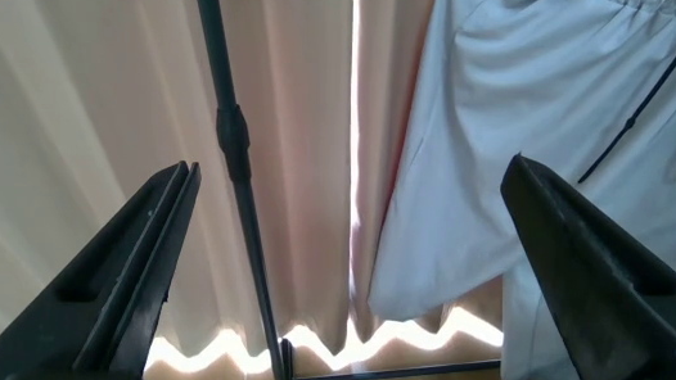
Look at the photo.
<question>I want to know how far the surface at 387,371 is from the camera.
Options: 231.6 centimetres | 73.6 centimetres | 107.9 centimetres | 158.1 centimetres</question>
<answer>107.9 centimetres</answer>
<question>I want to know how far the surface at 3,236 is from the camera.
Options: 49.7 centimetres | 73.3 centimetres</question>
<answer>73.3 centimetres</answer>
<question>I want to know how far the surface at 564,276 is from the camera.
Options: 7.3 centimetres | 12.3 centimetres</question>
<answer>12.3 centimetres</answer>
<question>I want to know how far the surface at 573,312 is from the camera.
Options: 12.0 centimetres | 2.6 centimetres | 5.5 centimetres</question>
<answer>12.0 centimetres</answer>
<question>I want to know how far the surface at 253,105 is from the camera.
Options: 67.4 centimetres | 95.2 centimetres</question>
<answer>67.4 centimetres</answer>
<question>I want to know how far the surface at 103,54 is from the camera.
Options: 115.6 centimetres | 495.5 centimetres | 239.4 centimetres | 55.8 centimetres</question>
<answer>55.8 centimetres</answer>
